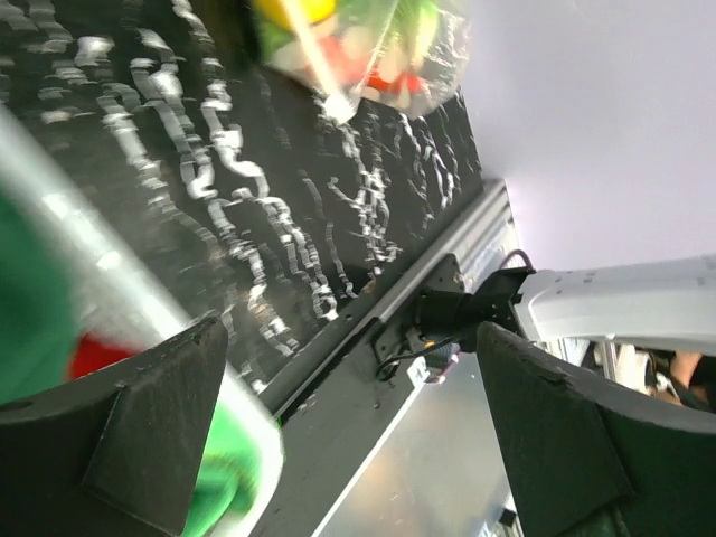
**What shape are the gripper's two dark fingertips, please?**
Blocky and angular, with flat faces

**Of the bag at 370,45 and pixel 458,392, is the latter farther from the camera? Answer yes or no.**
yes

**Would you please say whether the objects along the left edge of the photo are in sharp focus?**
No, the objects along the left edge look blurry.

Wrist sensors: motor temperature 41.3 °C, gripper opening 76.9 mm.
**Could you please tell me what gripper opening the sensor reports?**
76.9 mm

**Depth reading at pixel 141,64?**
12.0 inches

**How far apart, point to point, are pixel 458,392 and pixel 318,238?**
13.8 inches

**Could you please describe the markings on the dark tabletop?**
The dark surface has wavy, broken white streaks running across it, like marble veining.

